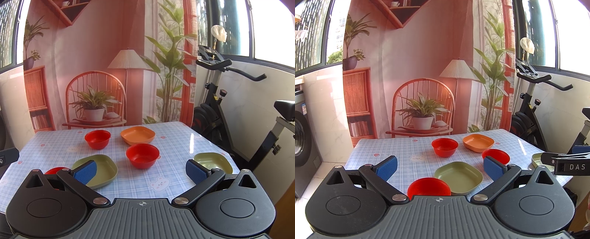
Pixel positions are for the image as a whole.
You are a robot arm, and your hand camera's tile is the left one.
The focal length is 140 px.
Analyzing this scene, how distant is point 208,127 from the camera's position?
95.9cm

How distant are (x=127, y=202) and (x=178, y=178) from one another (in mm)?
425

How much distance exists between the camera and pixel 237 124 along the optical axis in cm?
100.6

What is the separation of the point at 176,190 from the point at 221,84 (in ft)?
3.963

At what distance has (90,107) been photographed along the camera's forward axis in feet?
2.935

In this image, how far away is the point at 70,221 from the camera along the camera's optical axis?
3.9 cm

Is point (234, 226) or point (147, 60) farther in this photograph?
point (147, 60)

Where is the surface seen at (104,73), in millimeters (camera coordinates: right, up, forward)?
(-234, 350, 810)

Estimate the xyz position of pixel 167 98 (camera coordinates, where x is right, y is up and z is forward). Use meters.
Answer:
(0.189, 0.209, 0.973)

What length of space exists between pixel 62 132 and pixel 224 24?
6.248 ft

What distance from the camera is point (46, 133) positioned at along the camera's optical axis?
0.712m

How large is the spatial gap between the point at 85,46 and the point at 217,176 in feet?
3.026

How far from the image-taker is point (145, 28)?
2.367 feet

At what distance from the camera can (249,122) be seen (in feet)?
2.862

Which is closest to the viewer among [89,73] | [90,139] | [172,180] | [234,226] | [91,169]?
[234,226]

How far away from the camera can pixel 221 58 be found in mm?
886

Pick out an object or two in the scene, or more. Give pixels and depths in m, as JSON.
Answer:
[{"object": "orange square plate", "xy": [137, 137], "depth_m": 0.687}, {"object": "checked tablecloth", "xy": [176, 139], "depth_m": 0.682}, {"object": "exercise bike", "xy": [213, 101], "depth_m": 0.949}]

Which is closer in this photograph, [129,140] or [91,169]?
[91,169]
